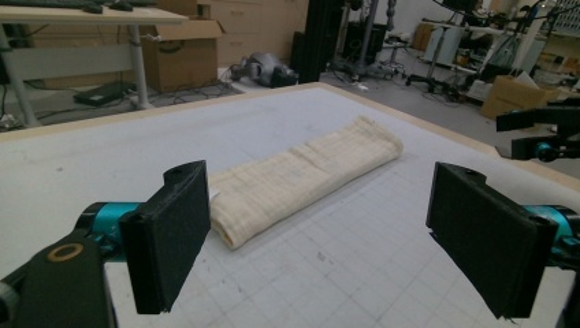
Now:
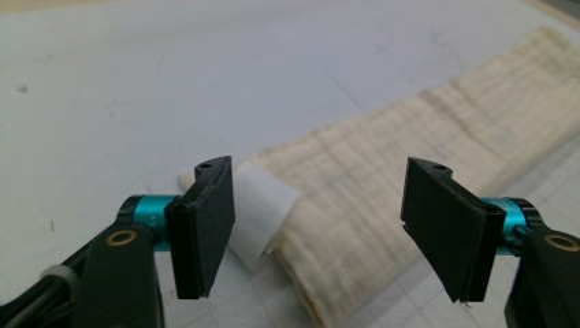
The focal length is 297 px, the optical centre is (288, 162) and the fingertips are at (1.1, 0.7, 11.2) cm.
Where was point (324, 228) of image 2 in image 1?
[232, 203]
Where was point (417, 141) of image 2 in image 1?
[284, 169]
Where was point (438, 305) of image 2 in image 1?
[296, 239]
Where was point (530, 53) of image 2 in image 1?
[354, 128]
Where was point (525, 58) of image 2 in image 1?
[352, 130]
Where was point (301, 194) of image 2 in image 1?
[220, 193]
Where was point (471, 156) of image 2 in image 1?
[313, 174]
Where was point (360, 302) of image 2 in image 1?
[251, 233]
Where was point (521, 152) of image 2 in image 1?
[341, 170]
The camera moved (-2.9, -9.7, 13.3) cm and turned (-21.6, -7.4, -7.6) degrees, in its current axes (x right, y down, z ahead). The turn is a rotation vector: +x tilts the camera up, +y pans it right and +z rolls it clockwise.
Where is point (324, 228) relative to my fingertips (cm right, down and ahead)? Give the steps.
Same point in image 1: (232, 203)
Lens distortion: small
Without the rotation = (232, 203) rotated by (21.6, 7.4, 7.6) degrees = (273, 84)
Parallax in y = 84 − 228 = -144 px
Pixels from centre = 84 − 162 = -78 px
Depth = (focal length × move down − pixels from centre × move ahead) ÷ parallax = (297 × (-9.7) − (-78) × 13.3) ÷ (-144) = (-2880.9 − (-1037.4)) ÷ (-144) = -1843.5 ÷ (-144) = 12.8 cm
Right of the camera = (x − centre x) × depth ÷ focal length = (324 − 288) × 12.8 ÷ 297 = 1.6 cm
Down from the camera = (y − centre y) × depth ÷ focal length = (228 − 162) × 12.8 ÷ 297 = 2.8 cm
From the fingertips = (right, down, depth) − fingertips = (1.6, 2.8, 12.8) − (1.1, 0.7, 11.2) = (0.5, 2.1, 1.6) cm
Would closing now pinch that exact spot? no
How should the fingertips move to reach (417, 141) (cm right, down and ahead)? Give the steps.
Same point in image 1: (284, 169)
Lens distortion: small
Without the rotation = (284, 169) rotated by (21.6, 7.4, 7.6) degrees = (331, 54)
Parallax in y = 54 − 141 = -87 px
Pixels from centre = 54 − 162 = -108 px
Depth = (focal length × move down − pixels from centre × move ahead) ÷ parallax = (297 × (-9.7) − (-108) × 13.3) ÷ (-87) = (-2880.9 − (-1436.4)) ÷ (-87) = -1444.5 ÷ (-87) = 16.6 cm
Right of the camera = (x − centre x) × depth ÷ focal length = (417 − 288) × 16.6 ÷ 297 = 7.2 cm
Down from the camera = (y − centre y) × depth ÷ focal length = (141 − 162) × 16.6 ÷ 297 = -1.2 cm
From the fingertips = (right, down, depth) − fingertips = (7.2, -1.2, 16.6) − (1.1, 0.7, 11.2) = (6.1, -1.9, 5.4) cm
Would closing now pinch that exact spot? no
